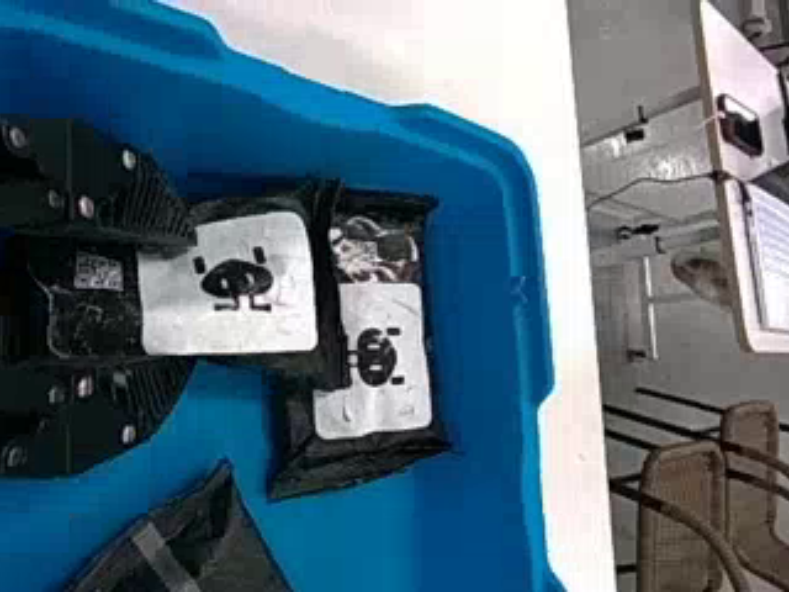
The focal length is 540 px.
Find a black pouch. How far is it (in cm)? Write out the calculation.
Pixel: (361, 430)
Opposite edges: (358, 191), (358, 482)
Span in the image = 482 - 191 = 291 px
Physical span ~ 13.1 cm
Depth = focal length * physical span / span in the image = 540 * 13.1 / 291 = 24.3 cm
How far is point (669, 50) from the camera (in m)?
2.626
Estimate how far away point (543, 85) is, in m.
0.419
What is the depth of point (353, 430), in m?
0.230
